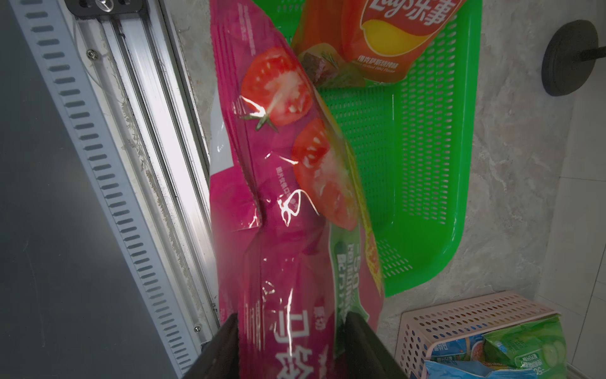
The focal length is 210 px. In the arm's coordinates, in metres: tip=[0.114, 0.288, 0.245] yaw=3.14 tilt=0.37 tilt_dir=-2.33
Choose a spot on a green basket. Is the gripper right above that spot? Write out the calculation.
Green basket: at (407, 123)
Spot straight below the gripper: (295, 322)
Offset right in the picture ≈ 0.223 m
Offset up in the picture ≈ 0.113 m
Picture right, in the arm's axes = (cos(yaw), sin(yaw)) = (cos(3.14), sin(3.14)) = (-1.000, 0.002)
Picture up, in the arm's axes = (-sin(yaw), cos(yaw)) = (-0.002, -1.000)
Move = offset right × picture right + offset up × picture up = 0.223 × (-1.000, 0.002) + 0.113 × (-0.002, -1.000) = (-0.223, -0.113) m
Target = tip + move = (0.114, 0.288) + (-0.223, -0.113) = (-0.109, 0.175) m
Length of the move = √((-0.223)² + (-0.113)²) = 0.250 m
Lined up (within 0.02 m)? 0.250 ≥ 0.02, so no
